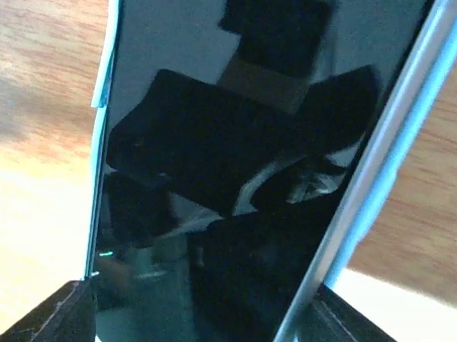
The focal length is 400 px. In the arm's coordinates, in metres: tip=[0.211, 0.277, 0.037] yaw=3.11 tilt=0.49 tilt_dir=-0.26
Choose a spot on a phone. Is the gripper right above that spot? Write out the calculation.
Phone: at (278, 52)
Going straight down, the gripper lands at: (215, 274)
Error right in the image: about 0.012 m
Error up in the image: about 0.056 m
Image right, in the arm's axes = (cos(yaw), sin(yaw)) = (cos(3.11), sin(3.11)) = (-1.000, 0.032)
Image up, in the arm's axes = (-sin(yaw), cos(yaw)) = (-0.032, -1.000)
Move = error right * image right + error up * image up = 0.012 * (-1.000, 0.032) + 0.056 * (-0.032, -1.000) = (-0.014, -0.056) m
Goal = tip + move = (0.211, 0.277) + (-0.014, -0.056) = (0.197, 0.221) m
Length of the move = sqrt((-0.014)^2 + (-0.056)^2) = 0.058 m
Lined up (within 0.02 m)? 0.058 >= 0.02, so no
